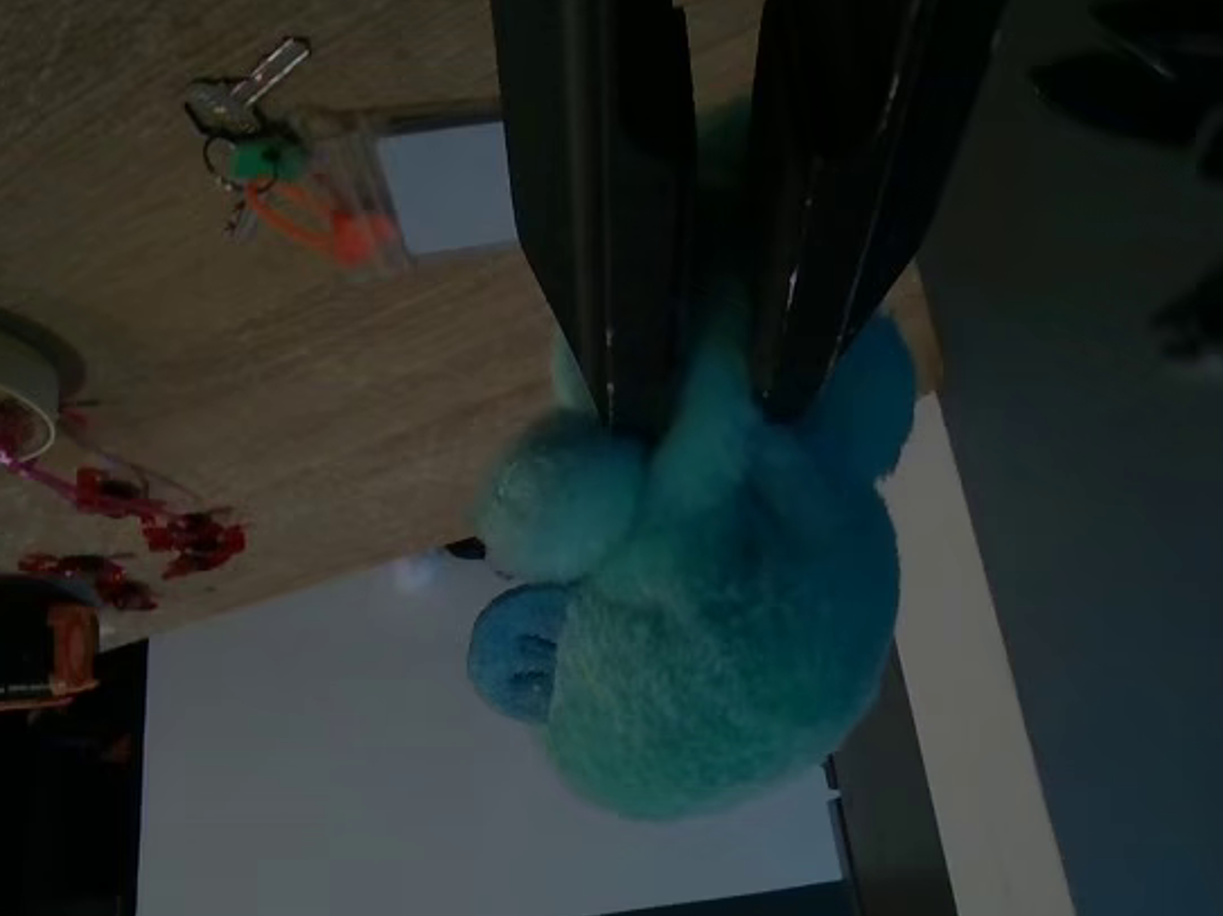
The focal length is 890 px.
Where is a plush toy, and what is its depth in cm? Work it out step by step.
Pixel: (691, 641)
Edge pixels: (559, 407), (896, 581)
Apparent span = √((896 − 559)² + (581 − 407)²) = 379 px
Actual span ≈ 4.4 cm
Depth = focal length × actual span / apparent span = 890 × 4.4 / 379 = 10.3 cm
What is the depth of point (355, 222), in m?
0.310
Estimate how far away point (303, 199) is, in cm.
29.4
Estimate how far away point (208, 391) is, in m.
0.394
